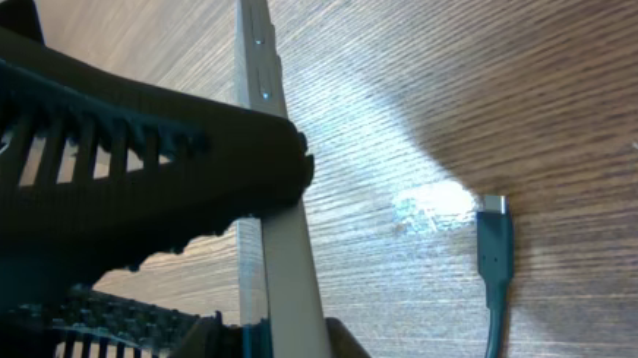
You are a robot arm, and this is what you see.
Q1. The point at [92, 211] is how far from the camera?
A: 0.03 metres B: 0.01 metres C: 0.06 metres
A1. C

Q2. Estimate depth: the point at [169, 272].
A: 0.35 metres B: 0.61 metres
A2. A

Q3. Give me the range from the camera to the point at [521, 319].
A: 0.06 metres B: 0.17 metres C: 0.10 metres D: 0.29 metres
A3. B

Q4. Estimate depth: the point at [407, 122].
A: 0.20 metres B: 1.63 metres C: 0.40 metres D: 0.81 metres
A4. A

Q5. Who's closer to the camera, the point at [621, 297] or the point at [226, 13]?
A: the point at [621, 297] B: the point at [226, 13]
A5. A

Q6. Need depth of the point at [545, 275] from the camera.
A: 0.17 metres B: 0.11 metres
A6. A

